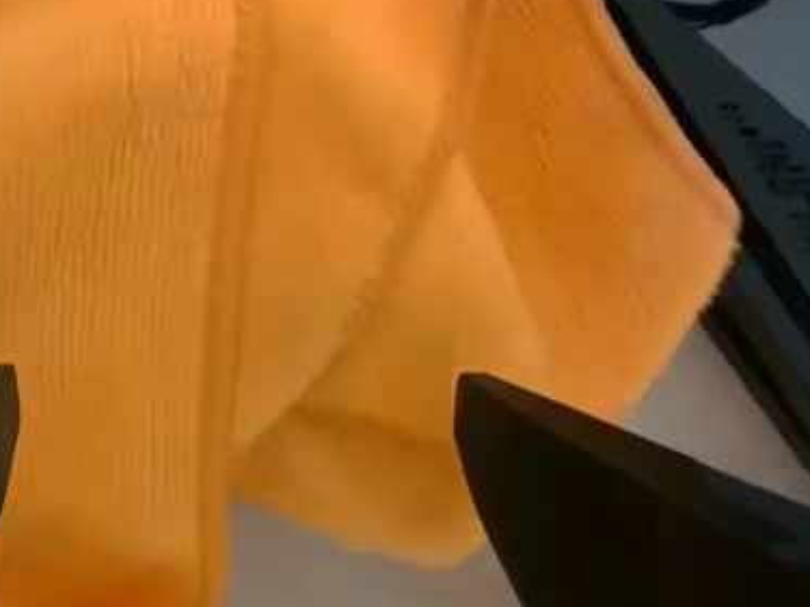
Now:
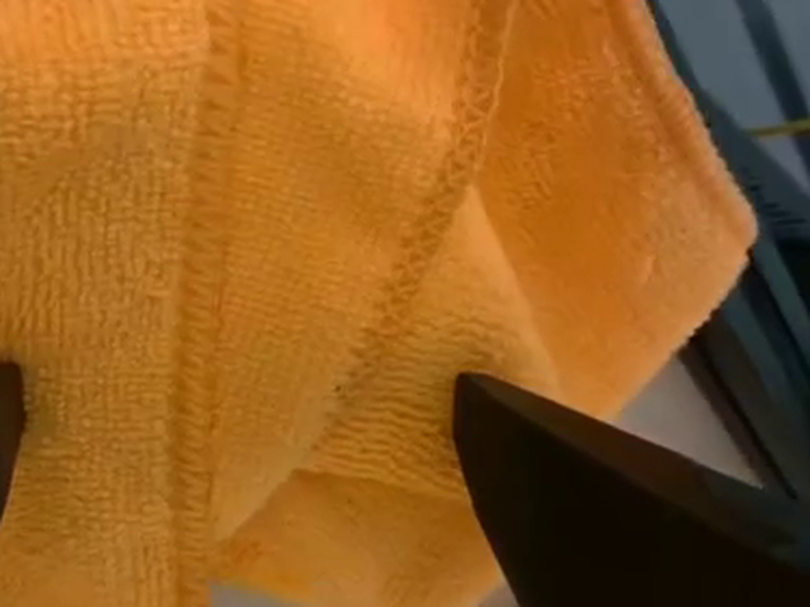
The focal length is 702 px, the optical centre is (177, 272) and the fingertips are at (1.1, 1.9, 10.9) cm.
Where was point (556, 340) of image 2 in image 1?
[550, 307]
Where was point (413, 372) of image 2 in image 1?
[408, 323]
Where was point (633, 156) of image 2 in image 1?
[616, 146]
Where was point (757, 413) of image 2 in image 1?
[792, 392]
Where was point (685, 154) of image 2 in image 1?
[663, 146]
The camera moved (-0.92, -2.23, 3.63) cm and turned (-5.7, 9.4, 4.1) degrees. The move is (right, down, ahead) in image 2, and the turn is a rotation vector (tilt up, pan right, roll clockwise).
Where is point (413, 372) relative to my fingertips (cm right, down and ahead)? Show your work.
In image 1: (408, 323)
Lens distortion: small
Corrected for the turn = (408, 323) rotated by (5.7, -9.4, -4.1) degrees = (286, 240)
Shift in y = 240 - 372 = -132 px
Pixels from centre = 240 - 272 = -32 px
Depth = (focal length * move down - pixels from centre * move ahead) / shift = (702 * (-2.23) - (-32) * 3.63) / (-132) = (-1565.46 - (-116.16)) / (-132) = -1449.3 / (-132) = 11.0 cm
Right of the camera = (x - centre x) * depth / focal length = (413 - 177) * 11.0 / 702 = 3.7 cm
Down from the camera = (y - centre y) * depth / focal length = (372 - 272) * 11.0 / 702 = 1.6 cm
Offset = (right, down, depth) - fingertips = (3.7, 1.6, 11.0) - (1.1, 1.9, 10.9) = (2.6, -0.3, 0.1) cm
Between the fingers? maybe
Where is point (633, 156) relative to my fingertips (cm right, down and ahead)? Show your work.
In image 1: (616, 146)
Lens distortion: small
Corrected for the turn = (616, 146) rotated by (5.7, -9.4, -4.1) degrees = (466, 60)
Shift in x = 466 - 633 = -167 px
Pixels from centre = 466 - 177 = 289 px
Depth = (focal length * move right - pixels from centre * move ahead) / shift = (702 * (-0.92) - 289 * 3.63) / (-167) = (-645.84 - 1049.07) / (-167) = -1694.91 / (-167) = 10.1 cm
Right of the camera = (x - centre x) * depth / focal length = (633 - 177) * 10.1 / 702 = 6.6 cm
Down from the camera = (y - centre y) * depth / focal length = (156 - 272) * 10.1 / 702 = -1.7 cm
Offset = (right, down, depth) - fingertips = (6.6, -1.7, 10.1) - (1.1, 1.9, 10.9) = (5.5, -3.6, -0.8) cm
Between the fingers? no
